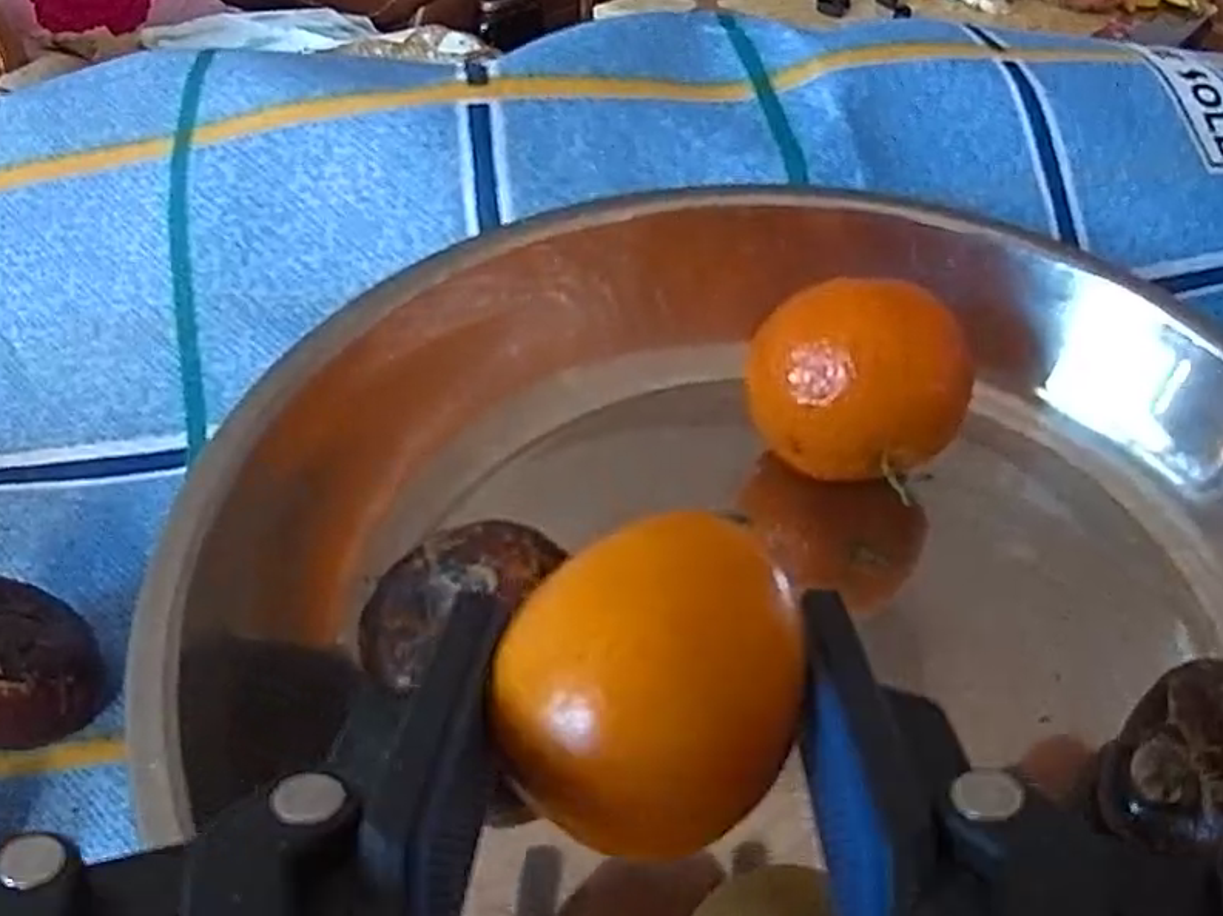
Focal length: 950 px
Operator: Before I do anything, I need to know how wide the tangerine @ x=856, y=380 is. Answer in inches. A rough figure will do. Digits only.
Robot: 2
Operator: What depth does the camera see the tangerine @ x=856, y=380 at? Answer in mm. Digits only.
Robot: 182
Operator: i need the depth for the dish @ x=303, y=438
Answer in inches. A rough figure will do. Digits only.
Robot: 7
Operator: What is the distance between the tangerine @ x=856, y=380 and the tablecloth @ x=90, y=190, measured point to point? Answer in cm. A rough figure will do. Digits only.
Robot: 19
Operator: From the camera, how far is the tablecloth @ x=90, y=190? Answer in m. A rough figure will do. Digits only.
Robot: 0.21
